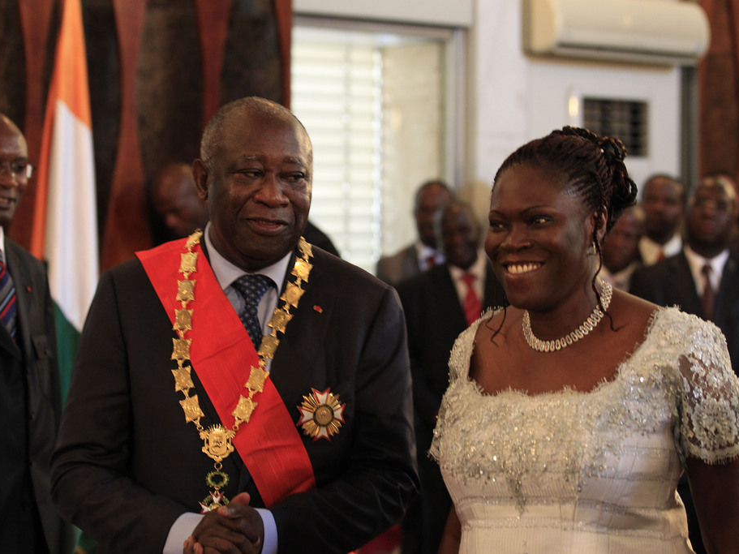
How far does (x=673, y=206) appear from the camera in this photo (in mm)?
5252

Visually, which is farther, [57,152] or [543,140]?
[57,152]

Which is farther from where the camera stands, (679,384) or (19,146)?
(19,146)

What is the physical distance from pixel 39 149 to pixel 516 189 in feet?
10.5

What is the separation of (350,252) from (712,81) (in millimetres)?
2944

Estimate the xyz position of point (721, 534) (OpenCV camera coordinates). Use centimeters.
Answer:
(68, 50, 176)

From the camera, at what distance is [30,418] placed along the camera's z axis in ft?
9.64

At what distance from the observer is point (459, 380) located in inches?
81.6

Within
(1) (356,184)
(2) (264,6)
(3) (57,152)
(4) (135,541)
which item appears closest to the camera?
(4) (135,541)

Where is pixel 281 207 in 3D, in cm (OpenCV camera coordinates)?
(-18, -14, 185)

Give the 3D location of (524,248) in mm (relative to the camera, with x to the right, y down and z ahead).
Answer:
(310, -57, 1816)

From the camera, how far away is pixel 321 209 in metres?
5.97

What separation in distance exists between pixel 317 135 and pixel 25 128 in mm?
2092

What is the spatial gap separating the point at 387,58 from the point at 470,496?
4577 millimetres

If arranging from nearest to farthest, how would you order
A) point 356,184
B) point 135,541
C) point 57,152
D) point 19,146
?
point 135,541
point 19,146
point 57,152
point 356,184

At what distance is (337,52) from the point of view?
235 inches

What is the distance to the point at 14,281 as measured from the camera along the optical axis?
308 cm

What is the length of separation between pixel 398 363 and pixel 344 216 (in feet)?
13.5

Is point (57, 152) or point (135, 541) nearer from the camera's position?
point (135, 541)

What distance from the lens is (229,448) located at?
71.6 inches

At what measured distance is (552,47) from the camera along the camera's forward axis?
5.77m

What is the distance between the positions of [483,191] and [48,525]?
3.54m

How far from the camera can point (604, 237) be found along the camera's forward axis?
6.40ft
